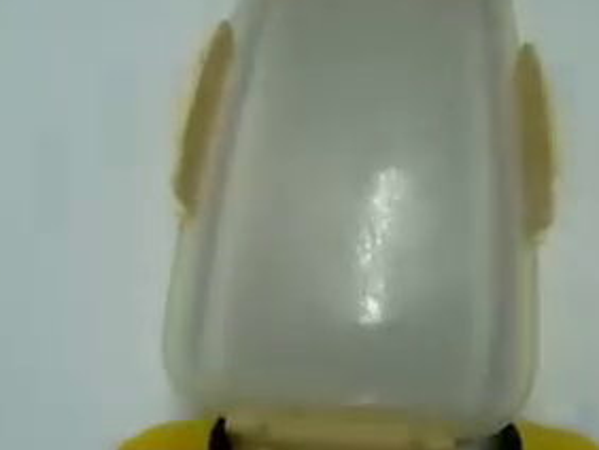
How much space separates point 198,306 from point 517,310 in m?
0.092

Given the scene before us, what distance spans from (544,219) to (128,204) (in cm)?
13.9

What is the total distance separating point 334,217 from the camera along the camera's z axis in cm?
12.9

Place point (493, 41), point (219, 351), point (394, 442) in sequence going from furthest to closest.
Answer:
point (493, 41) > point (219, 351) > point (394, 442)

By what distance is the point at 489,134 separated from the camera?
13.3cm

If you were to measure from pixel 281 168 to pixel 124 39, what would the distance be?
0.105 metres

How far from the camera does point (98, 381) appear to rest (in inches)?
5.34

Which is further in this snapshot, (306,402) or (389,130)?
(389,130)

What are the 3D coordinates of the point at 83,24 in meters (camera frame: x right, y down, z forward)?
(-0.107, -0.094, 0.183)

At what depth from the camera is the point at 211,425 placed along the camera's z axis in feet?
0.335

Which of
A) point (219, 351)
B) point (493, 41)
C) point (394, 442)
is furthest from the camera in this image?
point (493, 41)

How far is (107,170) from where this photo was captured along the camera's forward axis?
157 mm

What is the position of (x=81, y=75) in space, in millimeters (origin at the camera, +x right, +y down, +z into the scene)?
(-98, -64, 173)

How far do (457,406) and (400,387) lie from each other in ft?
0.055

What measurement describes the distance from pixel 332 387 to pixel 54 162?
13.7 cm

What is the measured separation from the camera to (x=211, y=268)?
0.131 meters

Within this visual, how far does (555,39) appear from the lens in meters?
0.151

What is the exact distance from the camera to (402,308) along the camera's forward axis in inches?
4.65

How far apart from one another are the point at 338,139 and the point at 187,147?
0.050 metres

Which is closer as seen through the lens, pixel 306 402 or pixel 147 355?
pixel 306 402

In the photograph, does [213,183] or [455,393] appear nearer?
[455,393]

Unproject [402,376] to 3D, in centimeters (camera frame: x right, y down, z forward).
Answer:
(2.7, 4.1, 11.3)

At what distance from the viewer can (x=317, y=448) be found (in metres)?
0.105
